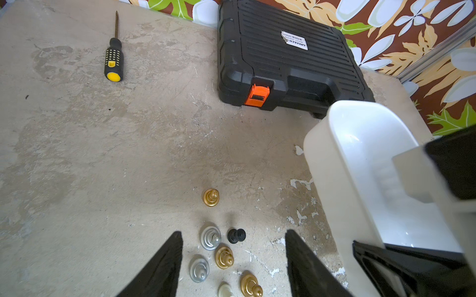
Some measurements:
Distance, please: fingertips to the gold pawn at (250, 281). In cm, please.
Answer:
18.0
